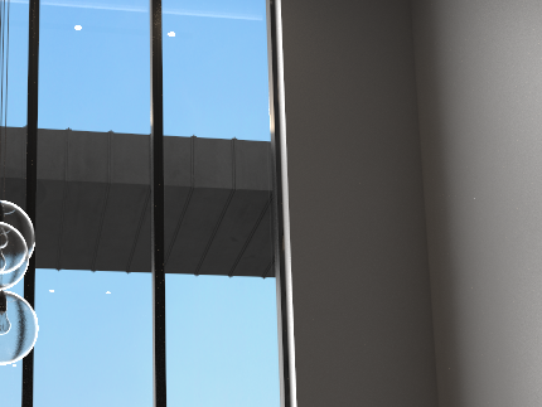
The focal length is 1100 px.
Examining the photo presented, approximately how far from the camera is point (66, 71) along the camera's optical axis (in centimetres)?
791

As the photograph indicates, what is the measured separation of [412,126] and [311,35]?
953mm

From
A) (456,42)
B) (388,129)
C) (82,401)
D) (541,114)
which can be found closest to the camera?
(541,114)

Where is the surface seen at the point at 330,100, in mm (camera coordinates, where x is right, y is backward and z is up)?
(404, -7968, 692)

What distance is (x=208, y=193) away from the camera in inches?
306

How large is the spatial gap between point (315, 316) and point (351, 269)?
430mm

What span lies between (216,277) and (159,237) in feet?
1.55

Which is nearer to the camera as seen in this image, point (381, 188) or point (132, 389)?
point (132, 389)

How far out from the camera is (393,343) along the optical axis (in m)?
7.34

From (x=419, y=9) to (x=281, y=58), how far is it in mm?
1035

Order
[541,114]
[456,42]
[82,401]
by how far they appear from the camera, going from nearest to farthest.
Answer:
[541,114], [82,401], [456,42]

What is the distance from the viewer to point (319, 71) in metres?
8.04

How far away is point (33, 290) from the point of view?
23.3 ft

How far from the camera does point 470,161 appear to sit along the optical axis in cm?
708

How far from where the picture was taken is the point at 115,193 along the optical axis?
7621 millimetres

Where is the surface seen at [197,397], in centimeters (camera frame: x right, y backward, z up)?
(-48, -716, -126)

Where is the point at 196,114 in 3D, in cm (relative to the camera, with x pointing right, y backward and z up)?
(-53, -801, 61)

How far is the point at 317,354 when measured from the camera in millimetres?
7181

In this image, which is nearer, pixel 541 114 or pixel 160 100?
pixel 541 114

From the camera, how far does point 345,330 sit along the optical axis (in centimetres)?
729

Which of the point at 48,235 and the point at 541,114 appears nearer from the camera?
the point at 541,114

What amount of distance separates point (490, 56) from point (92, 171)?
268 centimetres

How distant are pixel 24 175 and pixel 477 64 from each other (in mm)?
3001
